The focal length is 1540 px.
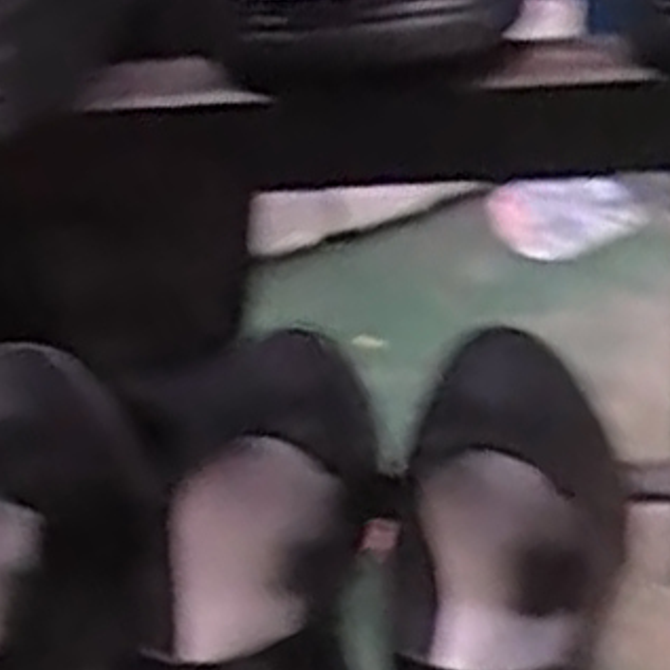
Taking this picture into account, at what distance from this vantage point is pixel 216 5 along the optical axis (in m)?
0.376

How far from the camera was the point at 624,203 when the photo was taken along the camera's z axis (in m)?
2.085

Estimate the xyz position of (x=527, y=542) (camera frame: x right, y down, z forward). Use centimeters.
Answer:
(8.3, 9.0, 65.8)

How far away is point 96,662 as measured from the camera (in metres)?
0.546

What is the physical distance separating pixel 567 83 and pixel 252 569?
0.355 meters

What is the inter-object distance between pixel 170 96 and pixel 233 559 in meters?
0.334

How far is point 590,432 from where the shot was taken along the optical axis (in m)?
0.617

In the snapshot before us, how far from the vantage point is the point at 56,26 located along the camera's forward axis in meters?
0.367

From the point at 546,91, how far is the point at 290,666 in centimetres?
23.7

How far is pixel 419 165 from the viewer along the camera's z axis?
0.381 m

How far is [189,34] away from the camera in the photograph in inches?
15.47

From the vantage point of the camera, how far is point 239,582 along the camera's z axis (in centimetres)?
67.1

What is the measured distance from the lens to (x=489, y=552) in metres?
0.674

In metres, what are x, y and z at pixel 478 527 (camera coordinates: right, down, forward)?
(0.064, 0.085, 0.677)

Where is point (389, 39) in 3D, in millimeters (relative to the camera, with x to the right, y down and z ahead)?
(13, -70, 366)

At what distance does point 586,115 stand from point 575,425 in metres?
0.268
